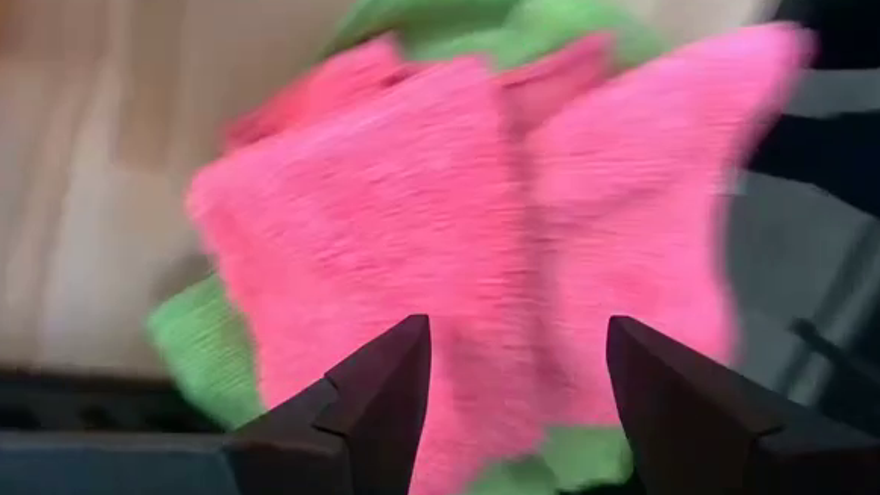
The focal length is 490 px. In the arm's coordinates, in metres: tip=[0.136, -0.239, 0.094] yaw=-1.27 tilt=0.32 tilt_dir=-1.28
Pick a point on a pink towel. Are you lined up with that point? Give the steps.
Pink towel: pixel (477, 223)
Spot straight below the gripper: (474, 278)
Error right in the picture ≈ 0.002 m
Error up in the picture ≈ 0.016 m
Picture right, in the arm's axes = (cos(yaw), sin(yaw)) = (cos(-1.27), sin(-1.27)) = (0.296, -0.955)
Picture up, in the arm's axes = (-sin(yaw), cos(yaw)) = (0.955, 0.296)
Move = error right × picture right + error up × picture up = 0.002 × (0.296, -0.955) + 0.016 × (0.955, 0.296) = (0.016, 0.003) m
Target = tip + move = (0.136, -0.239) + (0.016, 0.003) = (0.152, -0.236) m
Length of the move = √(0.016² + 0.003²) = 0.016 m
Lined up (within 0.02 m)? 0.016 < 0.02, so yes
